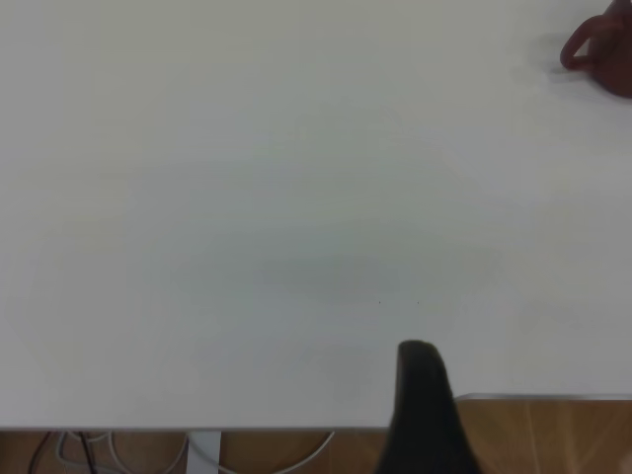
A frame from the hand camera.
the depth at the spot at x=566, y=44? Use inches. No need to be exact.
22 in
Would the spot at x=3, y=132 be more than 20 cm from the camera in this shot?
Yes
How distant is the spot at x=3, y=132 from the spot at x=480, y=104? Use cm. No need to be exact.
44 cm
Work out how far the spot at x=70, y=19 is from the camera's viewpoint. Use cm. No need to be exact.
61 cm
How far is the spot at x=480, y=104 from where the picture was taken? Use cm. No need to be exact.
57 cm
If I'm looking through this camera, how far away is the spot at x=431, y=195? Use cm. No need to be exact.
53 cm
